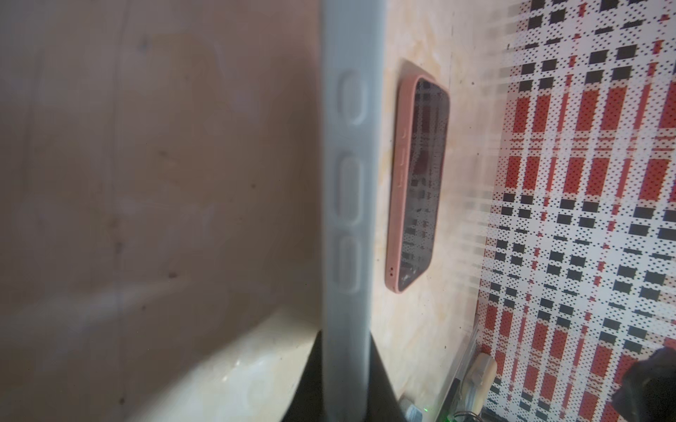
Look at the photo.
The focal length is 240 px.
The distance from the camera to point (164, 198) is 68 millimetres.
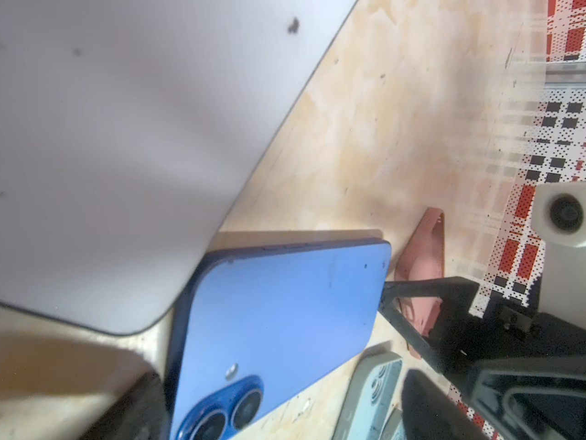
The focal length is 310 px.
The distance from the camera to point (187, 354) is 94 millimetres.
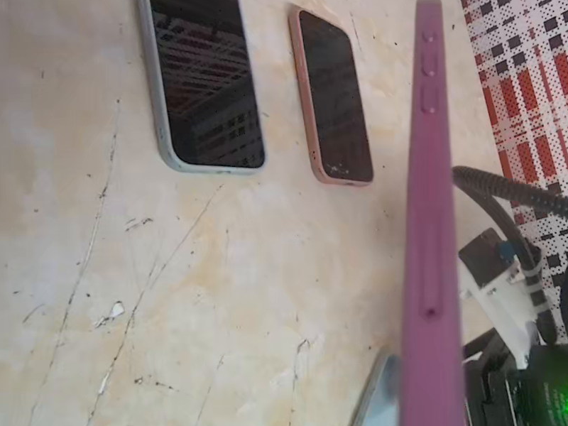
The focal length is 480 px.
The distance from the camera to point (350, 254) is 412 millimetres.
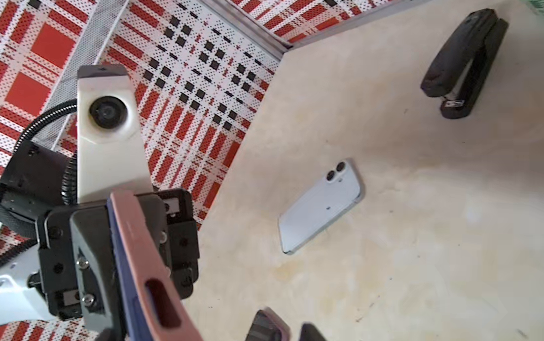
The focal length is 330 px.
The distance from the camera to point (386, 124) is 474 millimetres.
